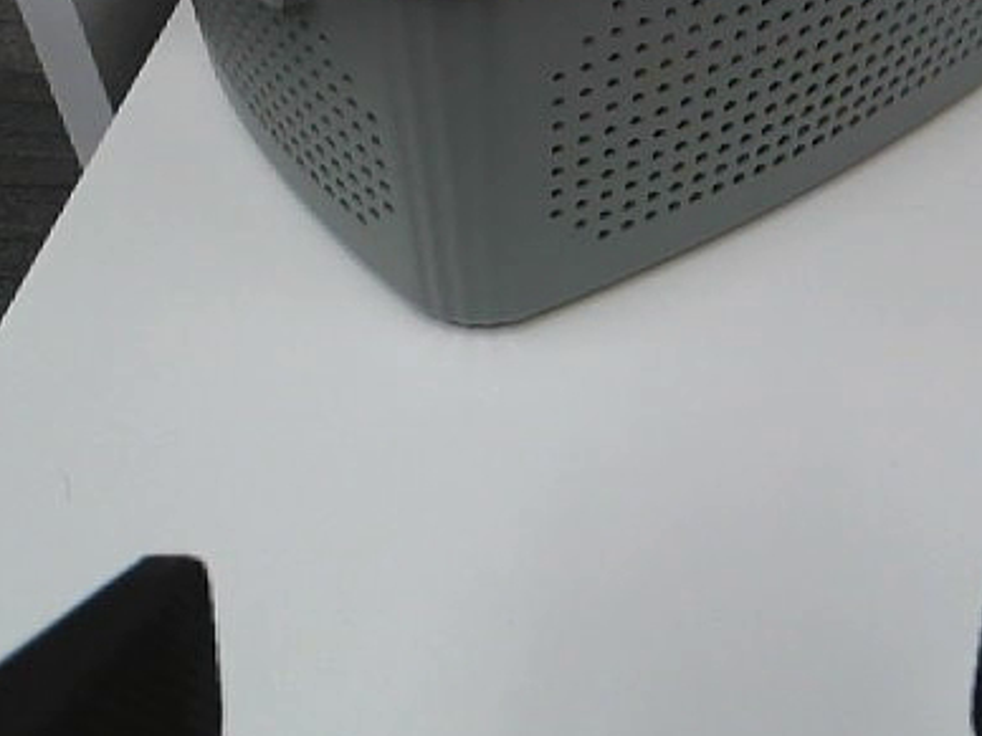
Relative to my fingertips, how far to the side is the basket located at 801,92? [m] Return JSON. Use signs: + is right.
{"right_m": 0.083}

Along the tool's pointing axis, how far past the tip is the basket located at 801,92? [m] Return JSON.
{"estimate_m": 0.365}

